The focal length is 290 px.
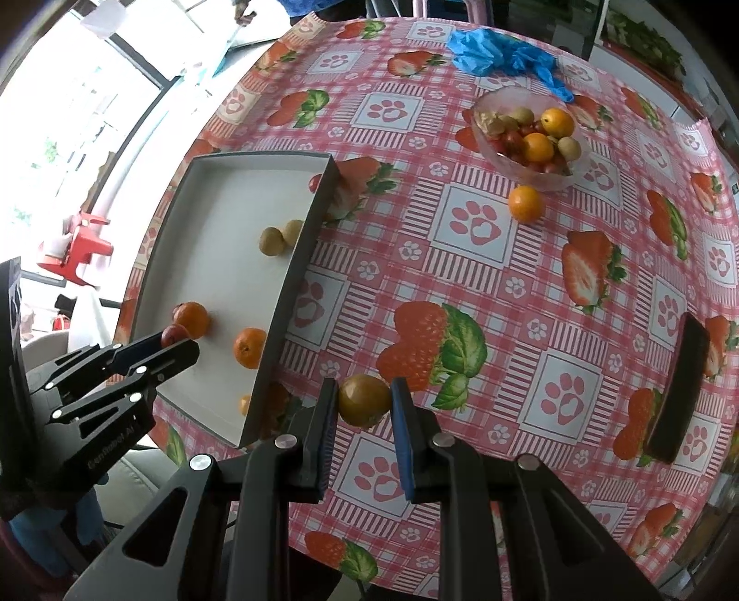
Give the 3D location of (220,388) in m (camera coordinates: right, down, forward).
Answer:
(-0.154, 0.078, 0.273)

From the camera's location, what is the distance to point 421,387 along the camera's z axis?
232 millimetres

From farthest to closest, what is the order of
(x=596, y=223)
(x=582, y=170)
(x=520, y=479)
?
(x=596, y=223), (x=582, y=170), (x=520, y=479)

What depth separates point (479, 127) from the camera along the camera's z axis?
0.193 meters

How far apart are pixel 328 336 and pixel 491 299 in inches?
5.87

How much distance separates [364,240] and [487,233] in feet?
0.383

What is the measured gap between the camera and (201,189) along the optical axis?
0.319 meters

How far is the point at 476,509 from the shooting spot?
5.0cm

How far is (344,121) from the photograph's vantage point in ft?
0.949

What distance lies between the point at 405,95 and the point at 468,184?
6.26 inches

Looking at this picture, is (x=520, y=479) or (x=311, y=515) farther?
(x=311, y=515)

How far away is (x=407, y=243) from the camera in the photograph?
0.252 metres

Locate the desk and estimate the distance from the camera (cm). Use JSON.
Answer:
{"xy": [508, 287], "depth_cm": 22.6}

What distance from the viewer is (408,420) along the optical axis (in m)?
0.089

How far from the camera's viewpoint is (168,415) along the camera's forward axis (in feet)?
0.954

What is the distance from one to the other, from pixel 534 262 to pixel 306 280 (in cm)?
21.7

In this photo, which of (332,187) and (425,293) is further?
(332,187)

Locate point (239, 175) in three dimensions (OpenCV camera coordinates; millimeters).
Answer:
(-157, -178, 306)
